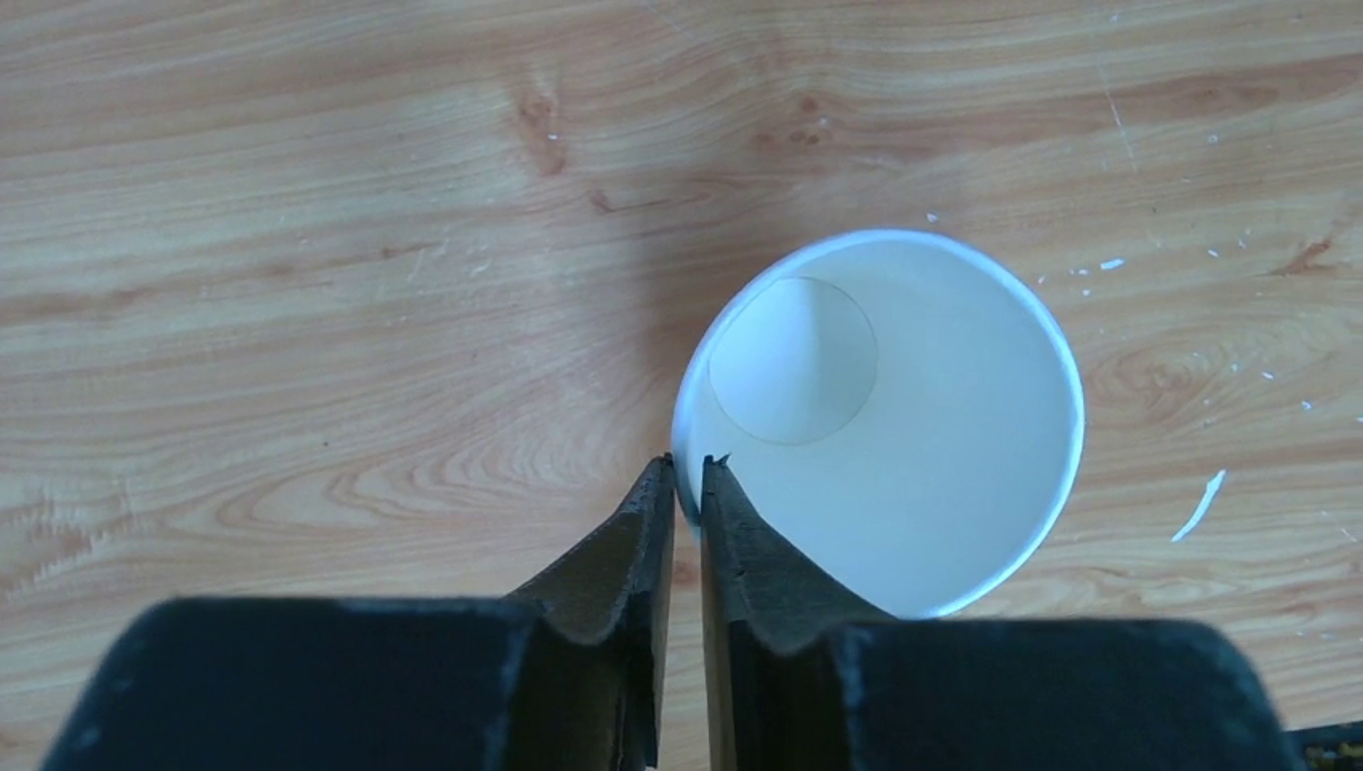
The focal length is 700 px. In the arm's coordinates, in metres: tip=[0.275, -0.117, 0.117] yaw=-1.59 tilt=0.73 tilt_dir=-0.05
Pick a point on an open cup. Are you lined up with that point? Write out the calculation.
Open cup: at (916, 466)
Spot straight below the gripper: (679, 393)
Gap right in the picture ≈ 0.063 m
Gap up in the picture ≈ -0.008 m
Picture right, in the arm's axes = (cos(yaw), sin(yaw)) = (cos(-1.59), sin(-1.59)) = (-0.019, -1.000)
Picture up, in the arm's axes = (-sin(yaw), cos(yaw)) = (1.000, -0.019)
Move = gap right × picture right + gap up × picture up = 0.063 × (-0.019, -1.000) + (-0.008) × (1.000, -0.019) = (-0.009, -0.063) m
Target = tip + move = (0.275, -0.117) + (-0.009, -0.063) = (0.266, -0.180) m
Length of the move = √((-0.009)² + (-0.063)²) = 0.064 m
Lined up (within 0.02 m)? 0.064 ≥ 0.02, so no
